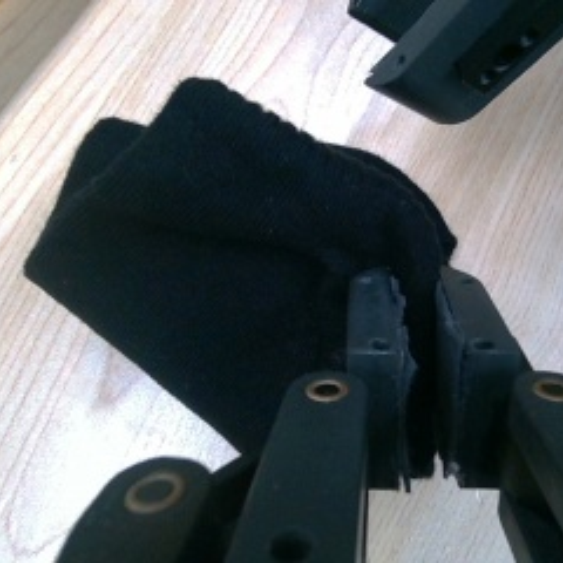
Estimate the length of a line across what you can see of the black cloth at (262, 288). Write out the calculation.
Real size: about 5.6 cm
Endpoints: (203, 417), (330, 145)
Size in the image = sqrt((330 - 203)^2 + (417 - 145)^2) = 300 px
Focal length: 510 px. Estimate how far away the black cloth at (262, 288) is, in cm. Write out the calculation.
Distance from the camera = focal length * real size / size in the image = 510 * 5.6 / 300 = 9.5 cm
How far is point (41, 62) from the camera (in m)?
0.155
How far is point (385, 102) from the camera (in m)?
0.160
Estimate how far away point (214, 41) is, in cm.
16.0
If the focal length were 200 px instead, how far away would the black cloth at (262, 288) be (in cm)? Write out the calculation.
Distance from the camera = focal length * real size / size in the image = 200 * 5.6 / 300 = 3.7 cm
